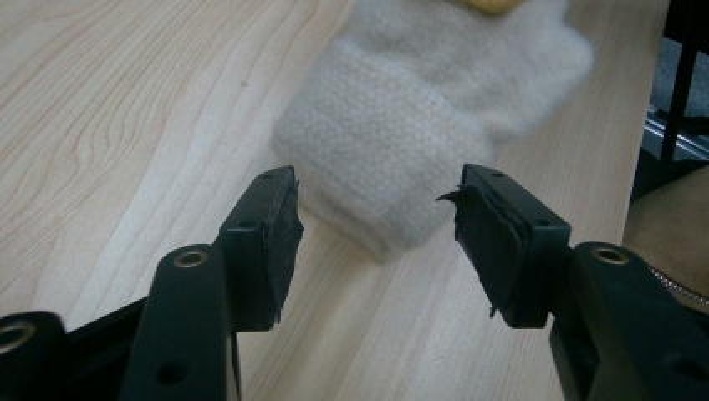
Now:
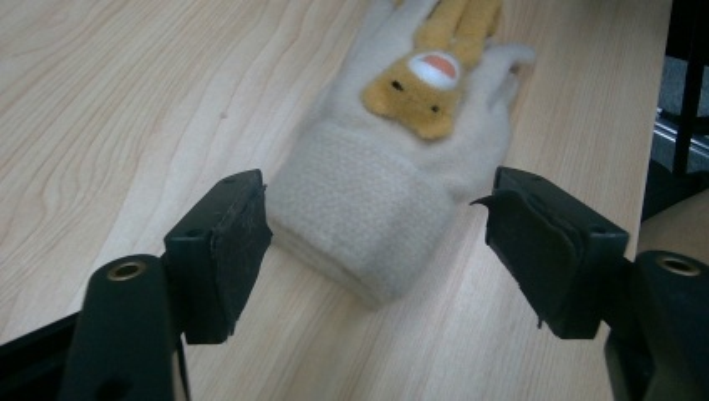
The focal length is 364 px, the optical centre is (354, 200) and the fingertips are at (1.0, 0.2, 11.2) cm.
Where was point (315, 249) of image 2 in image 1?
[323, 196]
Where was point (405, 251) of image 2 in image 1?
[425, 204]
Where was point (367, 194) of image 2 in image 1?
[385, 140]
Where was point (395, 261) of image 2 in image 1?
[412, 214]
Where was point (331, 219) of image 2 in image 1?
[344, 166]
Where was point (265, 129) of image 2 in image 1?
[283, 97]
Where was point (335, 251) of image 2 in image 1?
[346, 200]
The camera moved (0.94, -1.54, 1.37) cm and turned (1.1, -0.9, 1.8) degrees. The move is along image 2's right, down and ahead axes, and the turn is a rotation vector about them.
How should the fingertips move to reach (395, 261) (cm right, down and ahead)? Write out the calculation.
Match in image 1: (412, 214)
Lens distortion: small
Corrected for the turn = (412, 214) rotated by (-1.1, 0.9, -1.8) degrees = (418, 219)
Disparity in y = 219 - 261 = -42 px
Pixels from centre = 219 - 200 = 19 px
Depth = (focal length * move down - pixels from centre * move ahead) / disparity = (364 * (-1.54) - 19 * 1.37) / (-42) = (-560.56 - 26.03) / (-42) = -586.59 / (-42) = 14.0 cm
Right of the camera = (x - centre x) * depth / focal length = (395 - 354) * 14.0 / 364 = 1.6 cm
Down from the camera = (y - centre y) * depth / focal length = (261 - 200) * 14.0 / 364 = 2.3 cm
From the fingertips = (right, down, depth) - fingertips = (1.6, 2.3, 14.0) - (1.0, 0.2, 11.2) = (0.6, 2.1, 2.8) cm
Would closing now pinch that exact spot? no
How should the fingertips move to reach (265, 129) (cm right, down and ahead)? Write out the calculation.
Match in image 1: (283, 97)
Lens distortion: small
Corrected for the turn = (283, 97) rotated by (-1.1, 0.9, -1.8) degrees = (286, 107)
Disparity in y = 107 - 129 = -22 px
Pixels from centre = 107 - 200 = -93 px
Depth = (focal length * move down - pixels from centre * move ahead) / disparity = (364 * (-1.54) - (-93) * 1.37) / (-22) = (-560.56 - (-127.41)) / (-22) = -433.15 / (-22) = 19.7 cm
Right of the camera = (x - centre x) * depth / focal length = (265 - 354) * 19.7 / 364 = -4.8 cm
Down from the camera = (y - centre y) * depth / focal length = (129 - 200) * 19.7 / 364 = -3.8 cm
From the fingertips = (right, down, depth) - fingertips = (-4.8, -3.8, 19.7) - (1.0, 0.2, 11.2) = (-5.8, -4.0, 8.5) cm
Would closing now pinch that exact spot? no
